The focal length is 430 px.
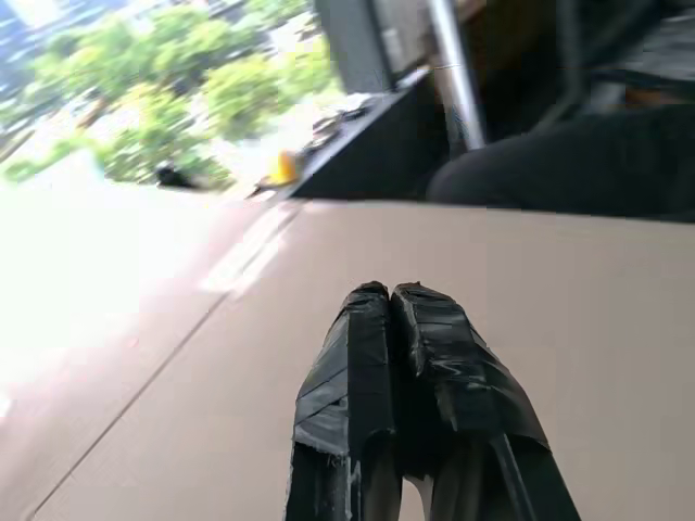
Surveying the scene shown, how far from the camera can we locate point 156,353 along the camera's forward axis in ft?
1.131

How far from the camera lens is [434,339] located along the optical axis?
69 millimetres

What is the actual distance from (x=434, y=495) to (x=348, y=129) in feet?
3.430

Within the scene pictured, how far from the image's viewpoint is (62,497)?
270 mm

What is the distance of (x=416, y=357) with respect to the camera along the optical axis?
0.067 m

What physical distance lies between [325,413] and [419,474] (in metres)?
0.017

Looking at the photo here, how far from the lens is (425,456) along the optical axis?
62 mm

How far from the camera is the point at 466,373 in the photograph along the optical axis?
0.062 metres

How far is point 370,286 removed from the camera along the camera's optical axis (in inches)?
3.79

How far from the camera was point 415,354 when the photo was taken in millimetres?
68

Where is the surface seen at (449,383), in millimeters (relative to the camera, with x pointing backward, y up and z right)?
(-60, -17, 15)

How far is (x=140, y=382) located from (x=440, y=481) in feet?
1.045

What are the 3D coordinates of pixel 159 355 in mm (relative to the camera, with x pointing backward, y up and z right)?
(-343, -76, -147)

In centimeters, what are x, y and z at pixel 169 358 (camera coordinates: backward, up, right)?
(-33.4, -7.7, -13.4)

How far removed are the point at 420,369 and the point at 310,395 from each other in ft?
0.056

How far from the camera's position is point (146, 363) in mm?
342
